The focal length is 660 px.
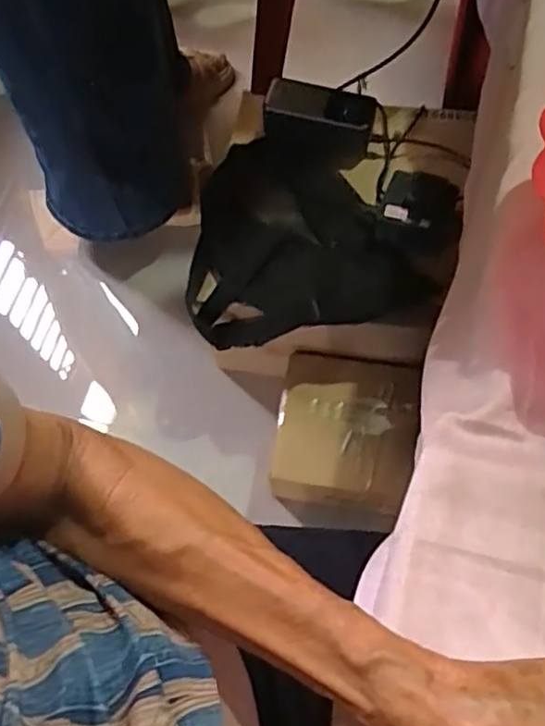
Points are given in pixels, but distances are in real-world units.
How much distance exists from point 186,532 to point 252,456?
556mm

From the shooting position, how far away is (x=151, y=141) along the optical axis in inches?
35.10

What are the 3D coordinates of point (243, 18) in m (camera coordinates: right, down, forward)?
(-0.052, -0.640, 1.244)

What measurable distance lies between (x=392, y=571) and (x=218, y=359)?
63.1 centimetres

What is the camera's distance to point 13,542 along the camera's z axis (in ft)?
1.09

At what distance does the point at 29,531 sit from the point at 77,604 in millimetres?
49

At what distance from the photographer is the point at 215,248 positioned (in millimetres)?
794

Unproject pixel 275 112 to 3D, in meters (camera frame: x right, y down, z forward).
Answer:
(0.005, -0.311, 0.826)

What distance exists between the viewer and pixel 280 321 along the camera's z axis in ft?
2.40

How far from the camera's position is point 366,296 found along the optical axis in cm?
73.8

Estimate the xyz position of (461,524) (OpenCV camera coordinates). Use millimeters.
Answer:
(95, 81, 329)

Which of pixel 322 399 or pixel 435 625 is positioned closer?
pixel 435 625

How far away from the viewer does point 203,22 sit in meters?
1.24

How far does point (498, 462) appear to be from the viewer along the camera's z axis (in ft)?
1.12

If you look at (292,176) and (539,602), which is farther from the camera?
(292,176)

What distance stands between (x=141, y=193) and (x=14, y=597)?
0.73 meters

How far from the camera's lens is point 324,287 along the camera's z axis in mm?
755

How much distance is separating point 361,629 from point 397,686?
0.03 metres

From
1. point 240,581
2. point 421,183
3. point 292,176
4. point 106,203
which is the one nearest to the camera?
point 240,581

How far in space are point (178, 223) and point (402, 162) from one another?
1.268 ft

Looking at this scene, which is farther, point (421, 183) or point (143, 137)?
point (143, 137)

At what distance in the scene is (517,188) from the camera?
0.43 metres

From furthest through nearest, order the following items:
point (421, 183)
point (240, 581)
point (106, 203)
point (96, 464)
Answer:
point (106, 203) → point (421, 183) → point (96, 464) → point (240, 581)
